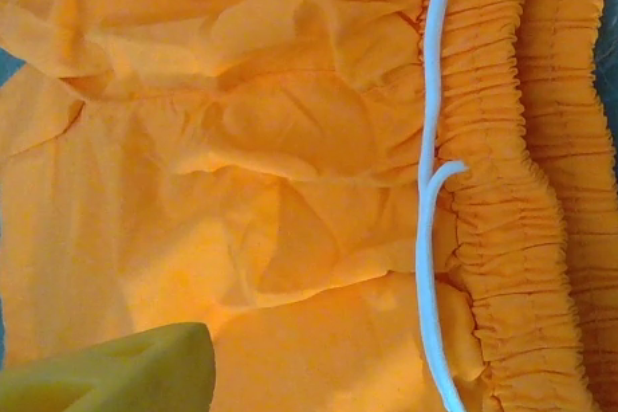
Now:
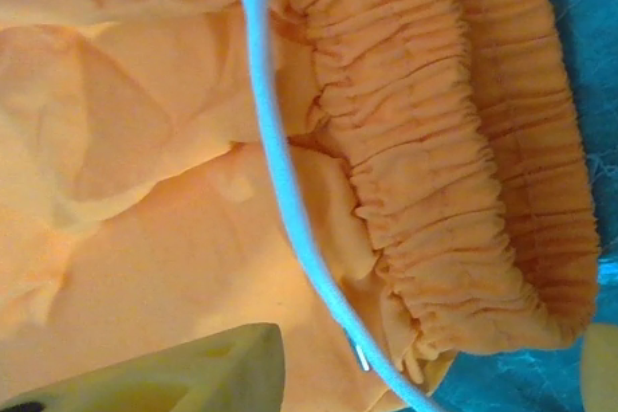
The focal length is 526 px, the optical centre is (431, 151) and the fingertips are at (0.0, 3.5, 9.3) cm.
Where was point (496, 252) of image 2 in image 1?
[576, 378]
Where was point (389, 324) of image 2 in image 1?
out of view
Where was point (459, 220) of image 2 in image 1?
[550, 351]
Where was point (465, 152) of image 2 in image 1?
[560, 307]
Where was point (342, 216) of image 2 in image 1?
[464, 334]
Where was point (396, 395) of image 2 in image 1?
out of view
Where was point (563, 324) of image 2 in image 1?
out of view
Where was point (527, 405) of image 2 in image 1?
out of view
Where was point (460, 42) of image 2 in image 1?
[561, 234]
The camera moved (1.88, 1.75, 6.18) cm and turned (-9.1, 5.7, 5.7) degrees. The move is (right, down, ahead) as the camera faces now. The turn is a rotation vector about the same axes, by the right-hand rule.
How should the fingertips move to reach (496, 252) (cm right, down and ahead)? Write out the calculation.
In image 1: (576, 378)
Lens distortion: small, but the parallax is too slight for a reliable depth
Estimated depth ≈ 10.6 cm
Right of the camera = (x - centre x) × depth / focal length = (496 - 431) × 10.6 / 526 = 1.3 cm
Down from the camera = (y - centre y) × depth / focal length = (252 - 151) × 10.6 / 526 = 2.0 cm
Offset = (right, down, depth) - fingertips = (1.3, 2.0, 10.6) - (0.0, 3.5, 9.3) = (1.3, -1.5, 1.3) cm
Between the fingers? no
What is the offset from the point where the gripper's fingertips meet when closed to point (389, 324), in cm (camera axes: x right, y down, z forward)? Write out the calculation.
In image 1: out of view, so can't triangulate
Estimated depth ≈ 12.7 cm
Right of the camera = (x - centre x) × depth / focal length = (389 - 431) × 12.7 / 526 = -1.0 cm
Down from the camera = (y - centre y) × depth / focal length = (324 - 151) × 12.7 / 526 = 4.2 cm
Offset = (right, down, depth) - fingertips = (-1.0, 4.2, 12.7) - (0.0, 3.5, 9.3) = (-1.0, 0.7, 3.4) cm
Between the fingers? no
